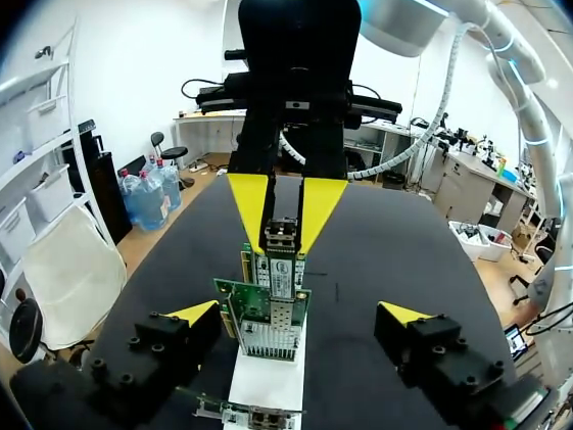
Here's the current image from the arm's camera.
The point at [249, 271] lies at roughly 23.7 cm from the camera.
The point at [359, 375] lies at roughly 19.2 cm from the camera.
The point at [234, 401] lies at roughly 15.9 cm from the camera.
